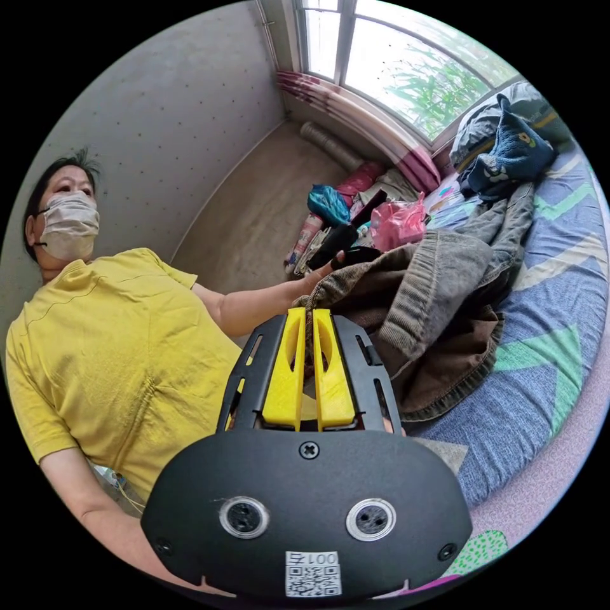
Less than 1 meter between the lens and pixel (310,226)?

no

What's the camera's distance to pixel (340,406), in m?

approx. 0.063 meters

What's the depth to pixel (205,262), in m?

approx. 2.373 meters

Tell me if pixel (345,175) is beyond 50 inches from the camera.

yes

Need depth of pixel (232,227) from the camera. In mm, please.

approx. 2208 millimeters

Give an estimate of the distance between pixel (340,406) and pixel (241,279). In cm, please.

approx. 251.3 centimeters

